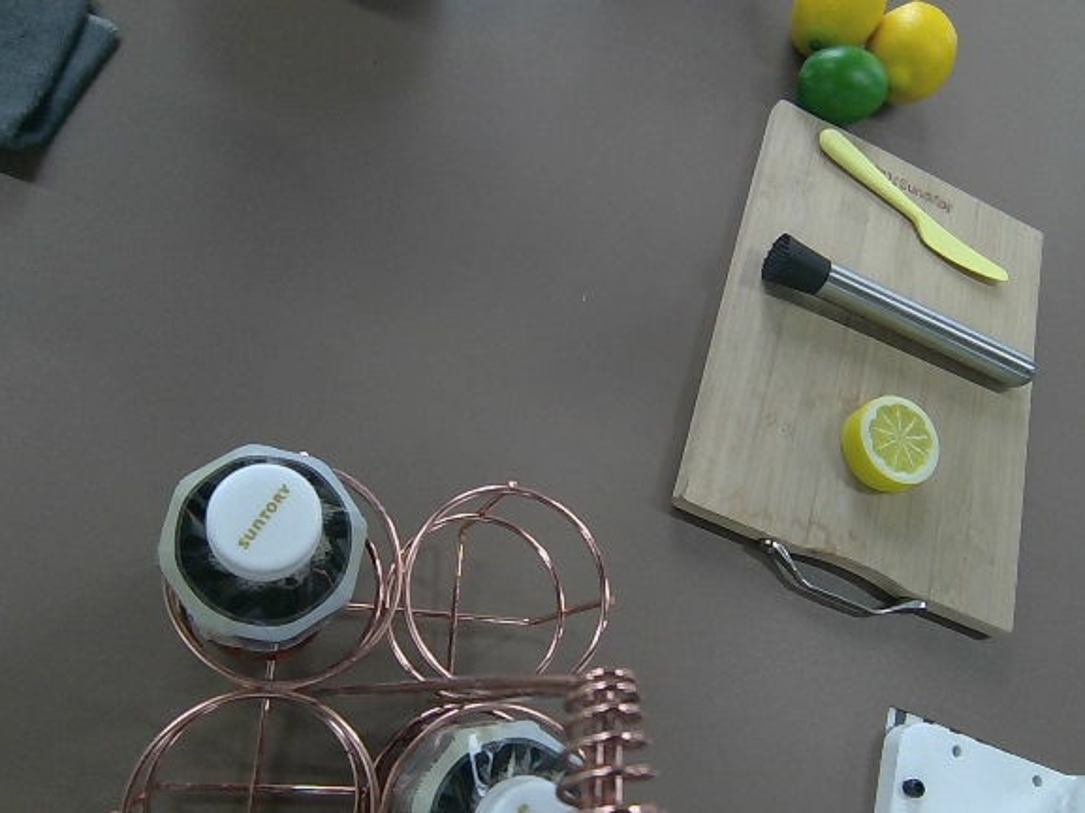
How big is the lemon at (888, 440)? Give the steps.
Real span ~ 5.8 cm
Endpoints: (869, 401), (911, 486)
Apparent span = sqrt((911 - 869)**2 + (486 - 401)**2) = 95 px
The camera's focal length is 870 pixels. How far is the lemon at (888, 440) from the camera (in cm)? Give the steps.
Depth = focal length * real span / apparent span = 870 * 5.8 / 95 = 53.1 cm
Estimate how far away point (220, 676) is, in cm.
42.8
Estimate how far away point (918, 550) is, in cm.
55.6
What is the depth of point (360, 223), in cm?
52.7
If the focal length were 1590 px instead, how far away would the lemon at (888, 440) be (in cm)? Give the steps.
Depth = focal length * real span / apparent span = 1590 * 5.8 / 95 = 97.1 cm
